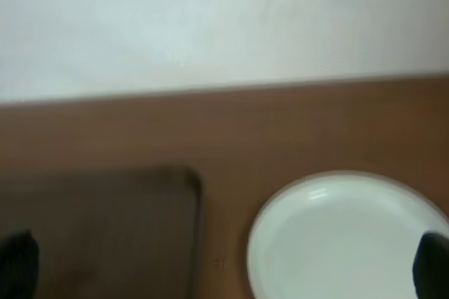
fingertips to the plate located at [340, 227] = 338 millimeters
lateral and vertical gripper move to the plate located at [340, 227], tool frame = 116 millimeters to the right and 207 millimeters down
